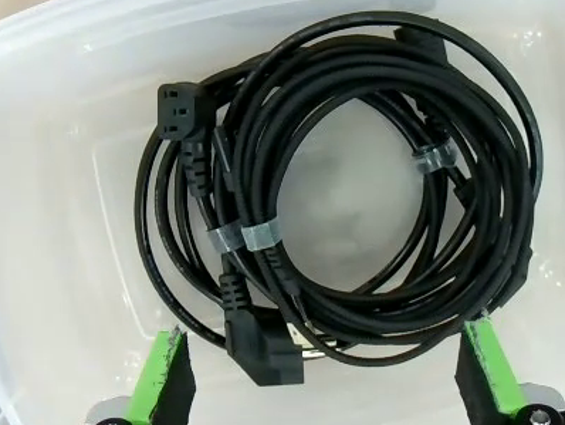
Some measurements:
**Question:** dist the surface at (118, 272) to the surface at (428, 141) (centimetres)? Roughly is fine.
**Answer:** about 18 cm

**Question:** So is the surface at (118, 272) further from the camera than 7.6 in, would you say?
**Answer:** yes

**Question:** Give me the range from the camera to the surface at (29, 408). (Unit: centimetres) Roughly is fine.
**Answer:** about 20 cm

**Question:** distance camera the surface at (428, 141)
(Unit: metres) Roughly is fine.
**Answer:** about 0.25 m

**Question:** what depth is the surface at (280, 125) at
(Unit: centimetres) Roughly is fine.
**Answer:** about 21 cm

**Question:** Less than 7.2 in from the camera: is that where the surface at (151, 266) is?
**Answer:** no

